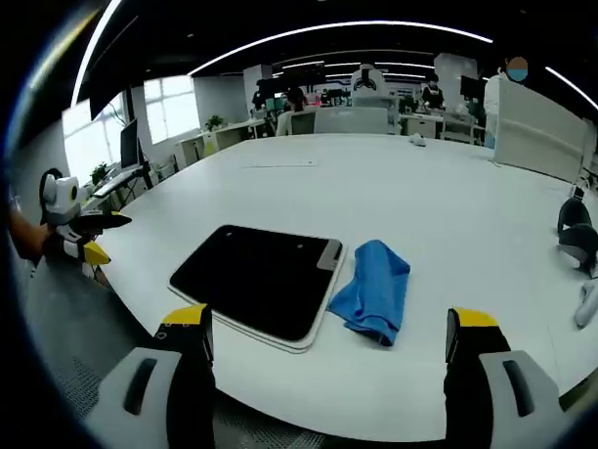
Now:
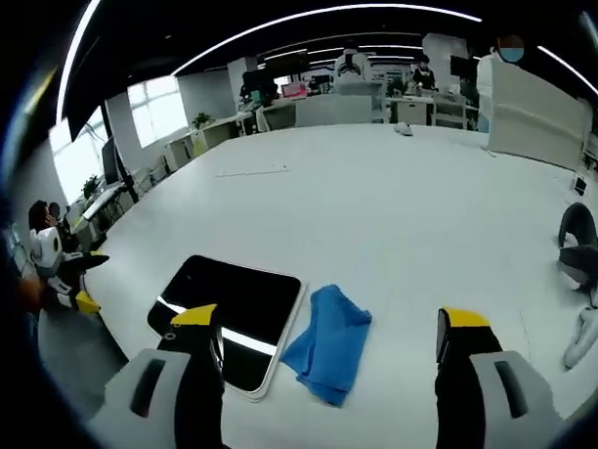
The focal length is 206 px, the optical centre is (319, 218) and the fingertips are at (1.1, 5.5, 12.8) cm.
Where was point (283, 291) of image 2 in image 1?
[324, 252]
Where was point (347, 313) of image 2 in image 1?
[391, 263]
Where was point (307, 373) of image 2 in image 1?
[360, 312]
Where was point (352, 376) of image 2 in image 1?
[400, 317]
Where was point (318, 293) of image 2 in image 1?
[363, 247]
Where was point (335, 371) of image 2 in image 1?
[386, 311]
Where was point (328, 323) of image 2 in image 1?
[375, 271]
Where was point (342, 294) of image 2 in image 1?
[386, 247]
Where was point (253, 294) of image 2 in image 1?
[293, 256]
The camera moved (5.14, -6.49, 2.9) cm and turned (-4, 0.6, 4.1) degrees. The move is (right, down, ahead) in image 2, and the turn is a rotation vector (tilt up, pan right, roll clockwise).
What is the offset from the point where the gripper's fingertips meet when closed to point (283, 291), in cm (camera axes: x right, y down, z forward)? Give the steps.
Match in image 1: (324, 252)
Lens distortion: too large to triangulate
Depth ≈ 24.1 cm
Right of the camera ≈ -4.4 cm
Down from the camera ≈ 9.2 cm
Offset = (right, down, depth) - fingertips = (-4.4, 9.2, 24.1) - (1.1, 5.5, 12.8) = (-5.5, 3.7, 11.3) cm
Would the fingertips close on that exact spot? no
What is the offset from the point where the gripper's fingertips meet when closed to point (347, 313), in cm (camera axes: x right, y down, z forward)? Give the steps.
Match in image 1: (391, 263)
Lens distortion: too large to triangulate
Depth ≈ 18.5 cm
Right of the camera ≈ 2.8 cm
Down from the camera ≈ 9.3 cm
Offset = (right, down, depth) - fingertips = (2.8, 9.3, 18.5) - (1.1, 5.5, 12.8) = (1.7, 3.8, 5.7) cm
Would the fingertips close on that exact spot? no
